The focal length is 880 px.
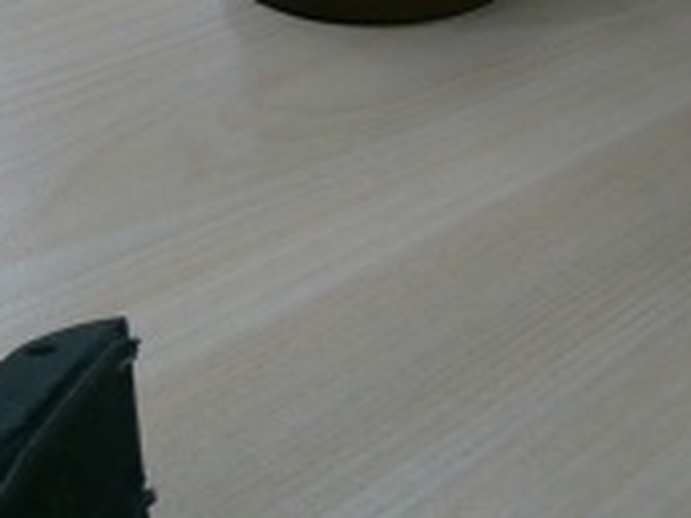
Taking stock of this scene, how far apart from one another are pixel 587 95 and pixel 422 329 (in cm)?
10.4

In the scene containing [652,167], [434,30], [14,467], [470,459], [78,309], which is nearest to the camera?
[14,467]

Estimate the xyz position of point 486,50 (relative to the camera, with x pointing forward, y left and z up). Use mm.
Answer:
(267, -43, 63)

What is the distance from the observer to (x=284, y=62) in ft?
0.86

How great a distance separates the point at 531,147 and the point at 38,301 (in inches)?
4.98

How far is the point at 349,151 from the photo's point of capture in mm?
229

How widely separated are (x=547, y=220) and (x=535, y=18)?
0.10 m

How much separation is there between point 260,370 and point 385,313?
3.0 centimetres

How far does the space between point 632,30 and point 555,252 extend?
0.11 metres

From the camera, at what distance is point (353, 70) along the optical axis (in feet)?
0.85

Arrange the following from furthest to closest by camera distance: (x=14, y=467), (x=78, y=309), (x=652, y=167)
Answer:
(x=652, y=167), (x=78, y=309), (x=14, y=467)

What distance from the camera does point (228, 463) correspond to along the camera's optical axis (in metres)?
0.16

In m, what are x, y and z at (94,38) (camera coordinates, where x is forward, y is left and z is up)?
(0.272, 0.074, 0.066)

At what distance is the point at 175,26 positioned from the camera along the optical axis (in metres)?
0.28

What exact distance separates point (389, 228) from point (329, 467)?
68 millimetres

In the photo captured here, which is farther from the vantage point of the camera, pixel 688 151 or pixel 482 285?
pixel 688 151

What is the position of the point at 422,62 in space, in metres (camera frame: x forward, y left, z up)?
(0.262, -0.023, 0.058)

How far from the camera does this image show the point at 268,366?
0.18m

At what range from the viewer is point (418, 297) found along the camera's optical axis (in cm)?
19.0

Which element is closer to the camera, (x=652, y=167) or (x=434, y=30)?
(x=652, y=167)

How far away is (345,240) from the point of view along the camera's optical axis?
204 millimetres

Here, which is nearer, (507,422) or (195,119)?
(507,422)

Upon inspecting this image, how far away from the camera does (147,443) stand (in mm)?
164
